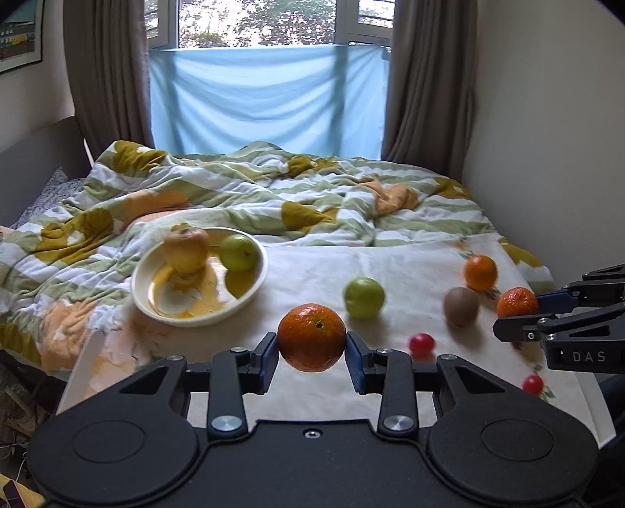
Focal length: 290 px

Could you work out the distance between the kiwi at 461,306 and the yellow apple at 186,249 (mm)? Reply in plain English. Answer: roughly 366 mm
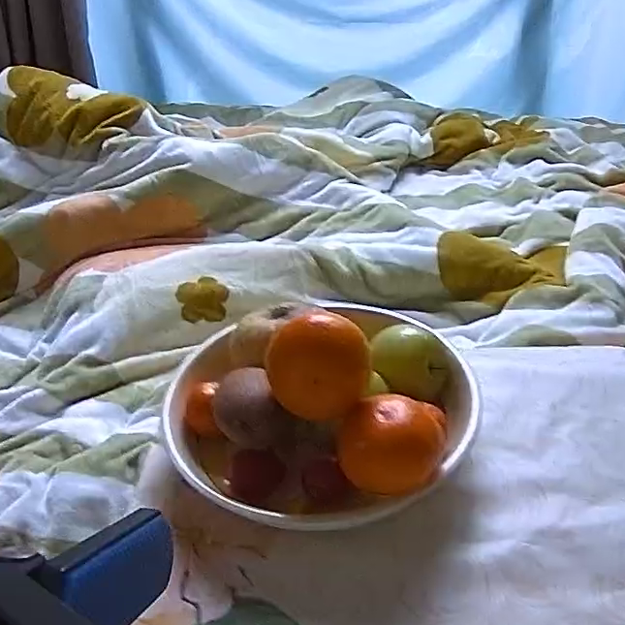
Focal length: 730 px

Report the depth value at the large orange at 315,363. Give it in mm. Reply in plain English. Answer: Depth: 370 mm.
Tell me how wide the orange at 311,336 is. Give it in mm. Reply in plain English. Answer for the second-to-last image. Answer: I'd say 33 mm.
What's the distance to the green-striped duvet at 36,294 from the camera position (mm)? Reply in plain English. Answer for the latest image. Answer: It's roughly 910 mm from the lens.
